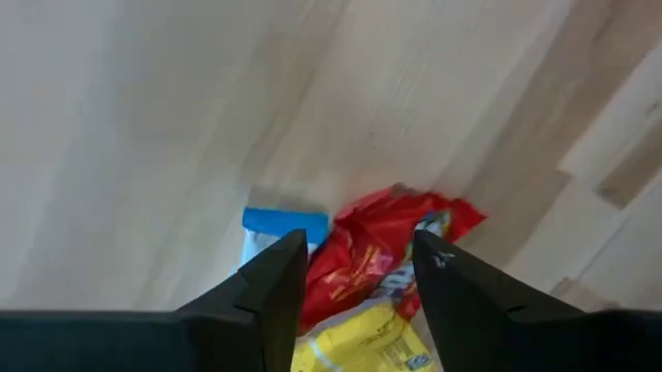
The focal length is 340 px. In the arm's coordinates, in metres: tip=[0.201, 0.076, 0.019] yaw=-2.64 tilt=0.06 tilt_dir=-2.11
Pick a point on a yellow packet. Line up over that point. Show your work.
Yellow packet: pixel (373, 342)
Spot straight below the gripper: (356, 221)
Gap right in the image ≈ 0.011 m
Gap up in the image ≈ -0.065 m
Image right, in the arm's axes = (cos(yaw), sin(yaw)) = (cos(-2.64), sin(-2.64)) = (-0.877, -0.481)
Image up, in the arm's axes = (-sin(yaw), cos(yaw)) = (0.481, -0.877)
Move = gap right × image right + gap up × image up = 0.011 × (-0.877, -0.481) + (-0.065) × (0.481, -0.877) = (-0.041, 0.052) m
Goal = tip + move = (0.201, 0.076) + (-0.041, 0.052) = (0.160, 0.128) m
Distance to move = √((-0.041)² + 0.052²) = 0.066 m
Lined up already (within 0.02 m)? 0.066 ≥ 0.02, so no
